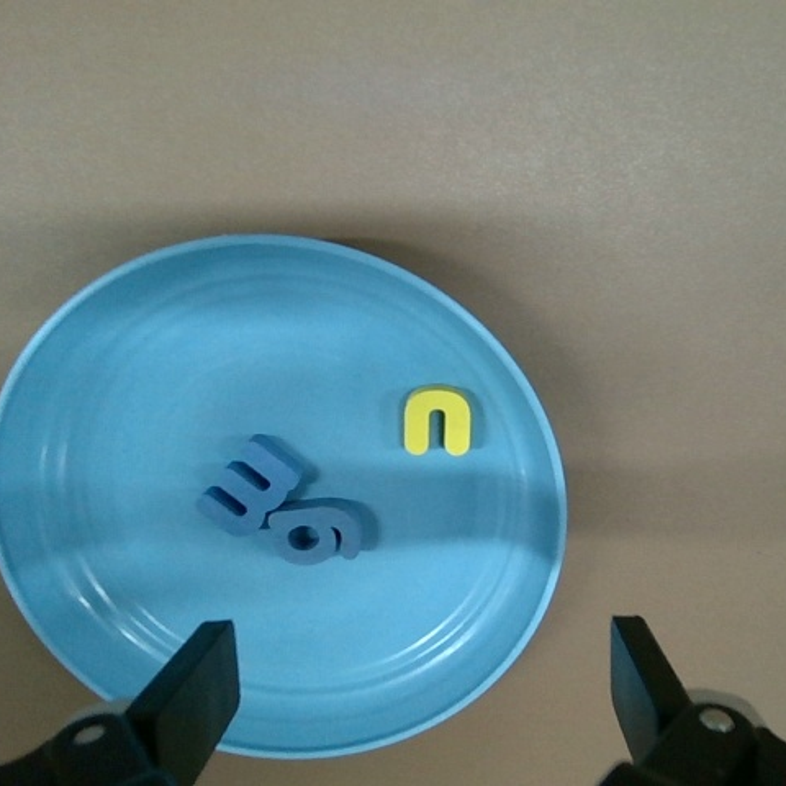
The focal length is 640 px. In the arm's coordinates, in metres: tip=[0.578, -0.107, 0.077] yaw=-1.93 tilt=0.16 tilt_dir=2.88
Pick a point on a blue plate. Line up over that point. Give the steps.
Blue plate: at (213, 343)
Going straight down, the gripper lands at: (432, 500)
Error right in the picture ≈ -0.074 m
Error up in the picture ≈ 0.061 m
Picture right, in the arm's axes = (cos(yaw), sin(yaw)) = (cos(-1.93), sin(-1.93)) = (-0.352, -0.936)
Picture up, in the arm's axes = (-sin(yaw), cos(yaw)) = (0.936, -0.352)
Move = error right · picture right + error up · picture up = -0.074 · (-0.352, -0.936) + 0.061 · (0.936, -0.352) = (0.083, 0.048) m
New position = tip + move = (0.578, -0.107) + (0.083, 0.048) = (0.661, -0.059) m
Distance to move = √(0.083² + 0.048²) = 0.096 m
Already lined up (within 0.02 m)? 0.096 ≥ 0.02, so no
